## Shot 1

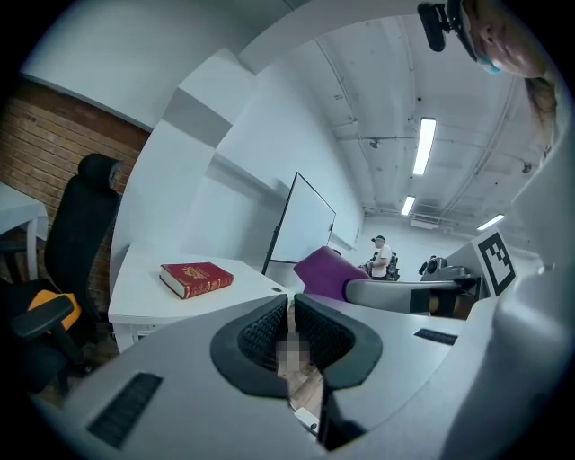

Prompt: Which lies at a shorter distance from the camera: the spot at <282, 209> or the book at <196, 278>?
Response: the book at <196, 278>

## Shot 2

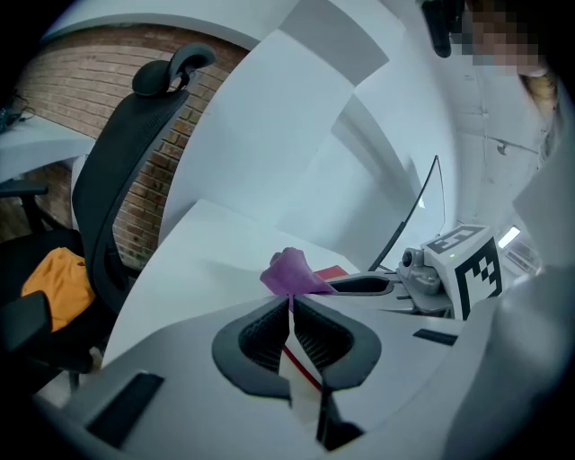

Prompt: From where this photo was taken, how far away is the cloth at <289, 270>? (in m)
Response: roughly 0.14 m

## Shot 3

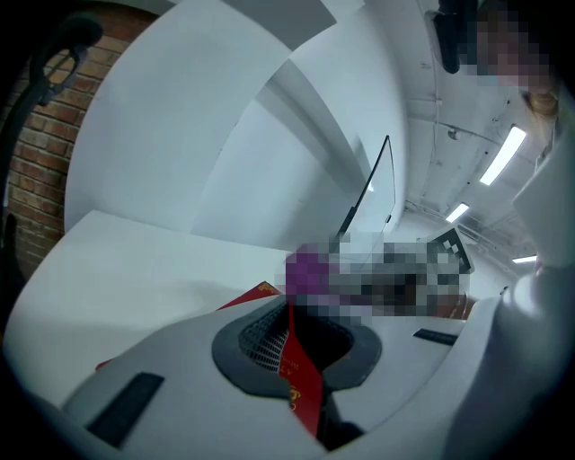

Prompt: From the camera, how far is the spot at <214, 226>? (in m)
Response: roughly 0.58 m

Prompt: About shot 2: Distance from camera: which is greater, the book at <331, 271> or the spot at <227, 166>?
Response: the spot at <227, 166>

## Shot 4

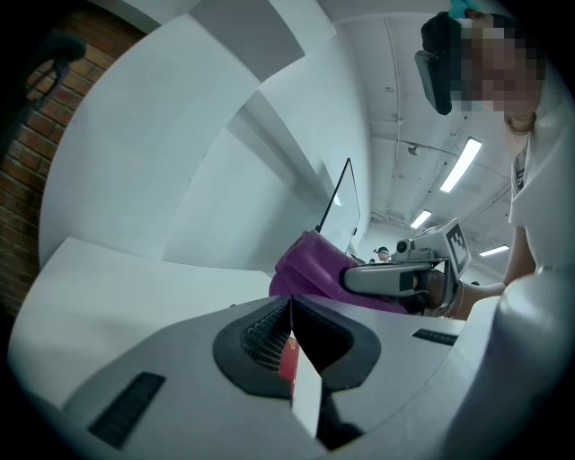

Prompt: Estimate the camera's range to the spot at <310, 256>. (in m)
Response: roughly 0.13 m

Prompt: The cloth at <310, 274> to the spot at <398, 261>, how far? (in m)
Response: roughly 0.14 m

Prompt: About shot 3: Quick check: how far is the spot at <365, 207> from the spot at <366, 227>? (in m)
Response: roughly 0.26 m

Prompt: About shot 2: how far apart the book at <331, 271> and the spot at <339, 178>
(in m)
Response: roughly 0.63 m

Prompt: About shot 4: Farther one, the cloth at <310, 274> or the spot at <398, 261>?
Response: the spot at <398, 261>

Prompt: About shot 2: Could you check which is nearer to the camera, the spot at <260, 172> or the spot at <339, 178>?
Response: the spot at <260, 172>

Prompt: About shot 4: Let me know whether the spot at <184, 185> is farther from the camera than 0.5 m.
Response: no

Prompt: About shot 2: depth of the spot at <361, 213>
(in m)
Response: roughly 0.93 m

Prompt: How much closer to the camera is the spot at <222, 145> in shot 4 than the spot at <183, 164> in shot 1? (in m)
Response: 0.13 m

